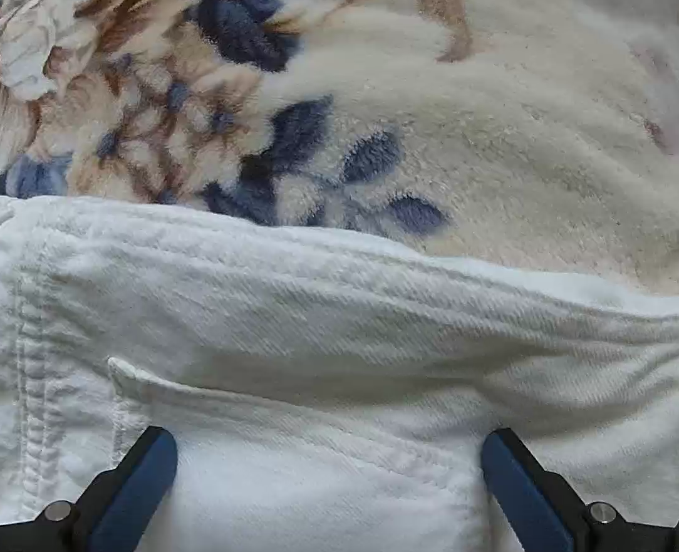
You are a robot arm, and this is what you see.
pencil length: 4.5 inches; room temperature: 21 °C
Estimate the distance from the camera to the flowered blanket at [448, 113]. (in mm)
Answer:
around 126 mm
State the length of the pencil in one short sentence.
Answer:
The pencil is 4.5 inches long.
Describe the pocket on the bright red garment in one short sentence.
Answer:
The garment is white rather than red, and its pocket is white with stitching along the top edge.
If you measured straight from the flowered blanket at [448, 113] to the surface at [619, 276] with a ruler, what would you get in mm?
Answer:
around 91 mm
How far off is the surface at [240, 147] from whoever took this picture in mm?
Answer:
around 138 mm
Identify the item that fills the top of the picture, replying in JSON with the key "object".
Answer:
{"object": "floral blanket"}
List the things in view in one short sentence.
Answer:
A white denim garment with a pocket, a fuzzy floral blanket and two gripper fingers are in view.
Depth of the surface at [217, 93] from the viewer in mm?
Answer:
around 140 mm
